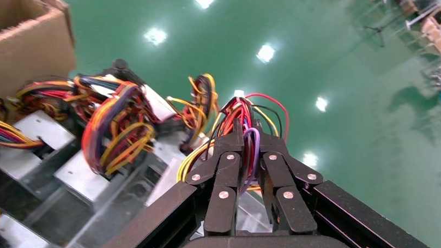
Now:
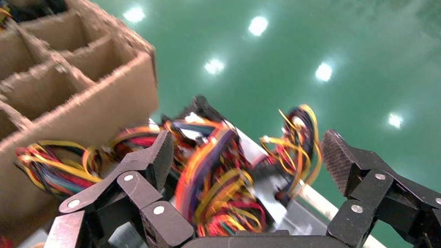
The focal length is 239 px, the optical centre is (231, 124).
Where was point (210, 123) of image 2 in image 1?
[121, 81]
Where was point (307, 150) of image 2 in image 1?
[205, 111]
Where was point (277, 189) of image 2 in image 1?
[182, 142]
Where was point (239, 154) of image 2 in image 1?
[146, 110]
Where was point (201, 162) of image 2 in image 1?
[105, 113]
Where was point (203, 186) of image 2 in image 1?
[111, 135]
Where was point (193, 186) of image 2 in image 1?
[98, 133]
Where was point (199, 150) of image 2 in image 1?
[104, 102]
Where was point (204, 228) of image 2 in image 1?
[108, 168]
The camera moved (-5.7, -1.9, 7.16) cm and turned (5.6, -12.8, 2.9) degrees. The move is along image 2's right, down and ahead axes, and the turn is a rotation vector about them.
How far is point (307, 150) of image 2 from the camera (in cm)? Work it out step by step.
Same point in image 1: (205, 111)
Lens distortion: small
Without the rotation = (205, 111) rotated by (-5.6, 12.8, -2.9) degrees = (259, 134)
Disparity in x = 259 − 307 = -48 px
Pixels from centre = 259 − 231 = 28 px
Depth = (focal length × move right − pixels from centre × move ahead) / disparity = (239 × (-5.7) − 28 × 7.16) / (-48) = (-1362.3 − 200.48) / (-48) = -1562.78 / (-48) = 32.6 cm
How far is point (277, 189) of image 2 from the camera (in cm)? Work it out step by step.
Same point in image 1: (182, 142)
Lens distortion: small
Without the rotation = (182, 142) rotated by (-5.6, 12.8, -2.9) degrees = (237, 166)
Disparity in x = 237 − 277 = -40 px
Pixels from centre = 237 − 231 = 6 px
Depth = (focal length × move right − pixels from centre × move ahead) / disparity = (239 × (-5.7) − 6 × 7.16) / (-40) = (-1362.3 − 42.96) / (-40) = -1405.26 / (-40) = 35.1 cm
